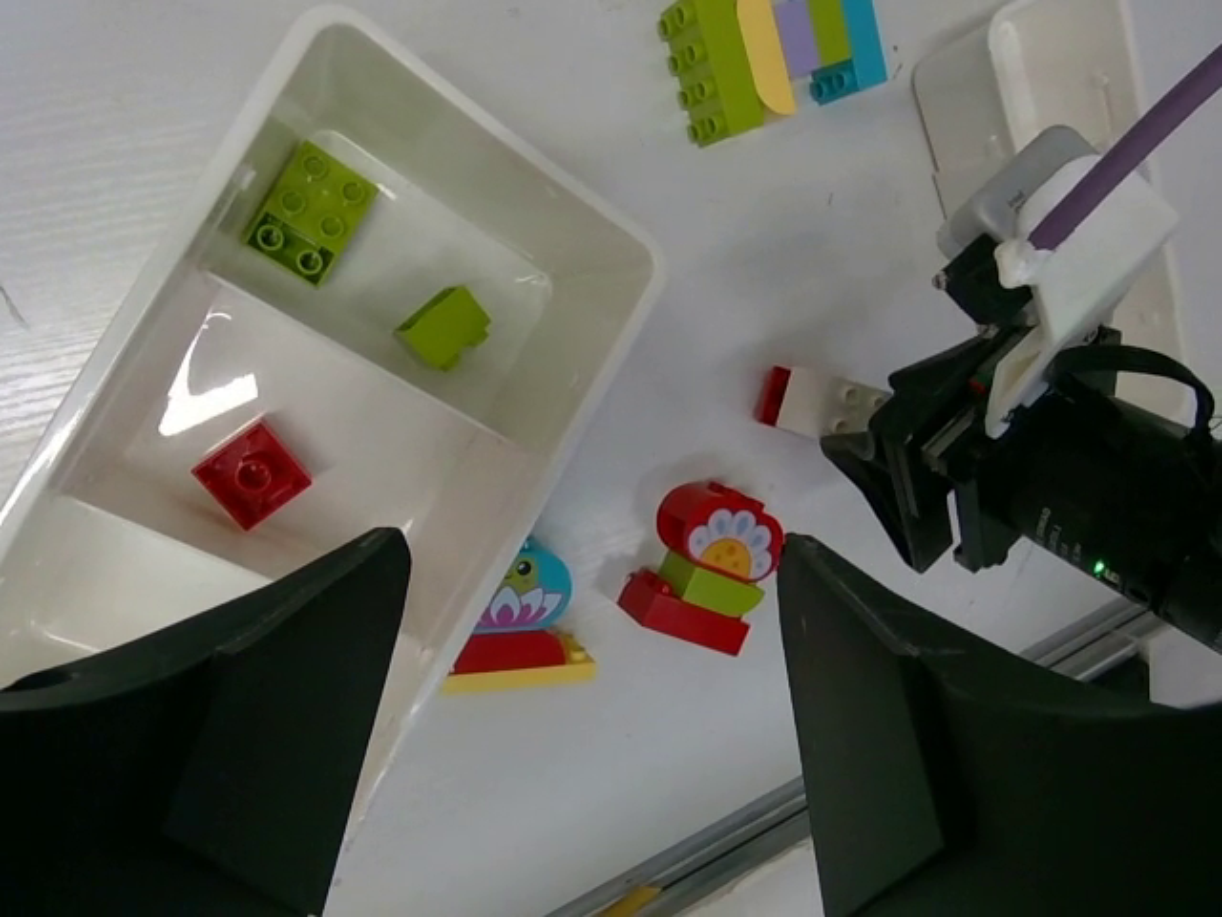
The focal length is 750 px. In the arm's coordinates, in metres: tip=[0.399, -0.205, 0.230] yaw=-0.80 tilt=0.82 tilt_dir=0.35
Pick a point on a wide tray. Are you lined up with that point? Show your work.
Wide tray: at (621, 249)
Spot straight below the gripper: (411, 437)
Gap right in the picture ~ 0.067 m
Gap up in the picture ~ 0.077 m
Picture right, in the arm's axes = (cos(yaw), sin(yaw)) = (cos(-0.80), sin(-0.80)) = (0.697, -0.717)
Picture up, in the arm's axes = (-sin(yaw), cos(yaw)) = (0.717, 0.697)
Move = gap right * picture right + gap up * picture up = 0.067 * (0.697, -0.717) + 0.077 * (0.717, 0.697) = (0.102, 0.006) m
New position = tip + move = (0.399, -0.205) + (0.102, 0.006) = (0.501, -0.199) m
Length of the move = sqrt(0.102**2 + 0.006**2) = 0.102 m
Lined up (within 0.02 m)? 0.102 >= 0.02, so no
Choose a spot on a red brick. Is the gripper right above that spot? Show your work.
Red brick: at (252, 472)
Spot straight below the gripper: (411, 437)
Gap right in the picture ~ -0.066 m
Gap up in the picture ~ -0.009 m
Picture right, in the arm's axes = (cos(yaw), sin(yaw)) = (cos(-0.80), sin(-0.80)) = (0.697, -0.717)
Picture up, in the arm's axes = (-sin(yaw), cos(yaw)) = (0.717, 0.697)
Move = gap right * picture right + gap up * picture up = -0.066 * (0.697, -0.717) + (-0.009) * (0.717, 0.697) = (-0.052, 0.041) m
New position = tip + move = (0.399, -0.205) + (-0.052, 0.041) = (0.347, -0.164) m
Length of the move = sqrt((-0.052)**2 + 0.041**2) = 0.066 m
Lined up (within 0.02 m)? 0.066 >= 0.02, so no
